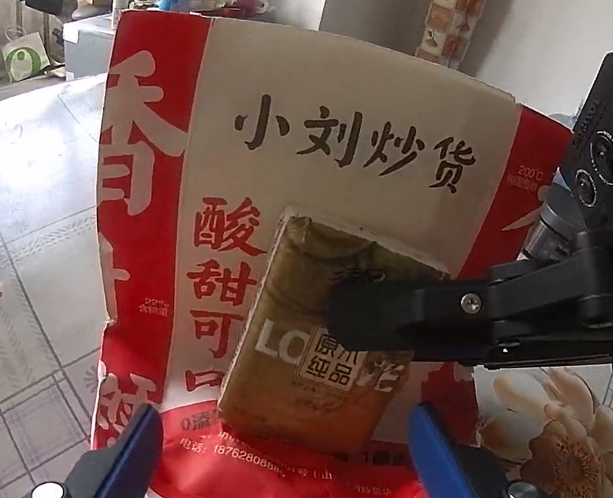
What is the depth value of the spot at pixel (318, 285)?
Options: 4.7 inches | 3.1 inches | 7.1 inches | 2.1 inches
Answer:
4.7 inches
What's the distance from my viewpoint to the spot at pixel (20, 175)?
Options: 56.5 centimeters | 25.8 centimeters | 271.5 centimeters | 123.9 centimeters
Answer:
25.8 centimeters
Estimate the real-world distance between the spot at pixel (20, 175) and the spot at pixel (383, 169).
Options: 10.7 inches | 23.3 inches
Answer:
10.7 inches
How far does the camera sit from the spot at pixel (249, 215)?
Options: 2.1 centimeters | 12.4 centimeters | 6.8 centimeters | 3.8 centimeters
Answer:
12.4 centimeters
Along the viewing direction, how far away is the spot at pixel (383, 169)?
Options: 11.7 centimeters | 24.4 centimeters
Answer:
11.7 centimeters
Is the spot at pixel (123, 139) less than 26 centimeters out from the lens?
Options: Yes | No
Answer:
Yes
